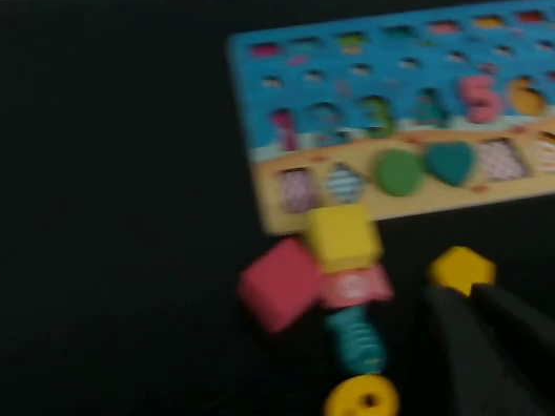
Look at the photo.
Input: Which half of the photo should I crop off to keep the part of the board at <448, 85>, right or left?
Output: left
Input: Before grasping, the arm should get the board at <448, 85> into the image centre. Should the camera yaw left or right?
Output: right
